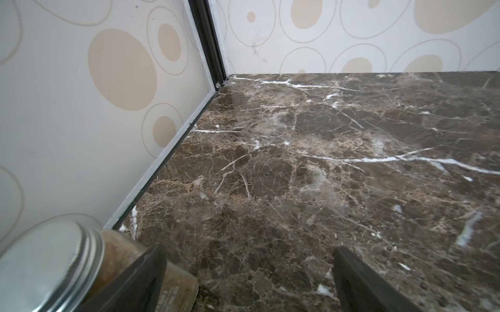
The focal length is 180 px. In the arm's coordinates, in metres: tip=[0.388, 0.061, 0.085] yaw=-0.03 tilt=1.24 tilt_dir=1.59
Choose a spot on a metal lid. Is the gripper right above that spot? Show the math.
Metal lid: at (49, 267)
Spot straight below the gripper: (261, 284)
Error right in the picture ≈ -0.076 m
Error up in the picture ≈ -0.011 m (measured parallel to the ground, though from here the point appears above the landing spot)
Picture right, in the arm's axes = (cos(yaw), sin(yaw)) = (cos(-0.03), sin(-0.03)) = (1.000, -0.030)
Picture up, in the arm's axes = (-sin(yaw), cos(yaw)) = (0.030, 1.000)
Move = error right * picture right + error up * picture up = -0.076 * (1.000, -0.030) + (-0.011) * (0.030, 1.000) = (-0.076, -0.009) m
New position = tip + move = (0.388, 0.061) + (-0.076, -0.009) = (0.312, 0.052) m
Distance to move = sqrt((-0.076)^2 + (-0.009)^2) = 0.077 m
Lined up (within 0.02 m)? 0.077 >= 0.02, so no
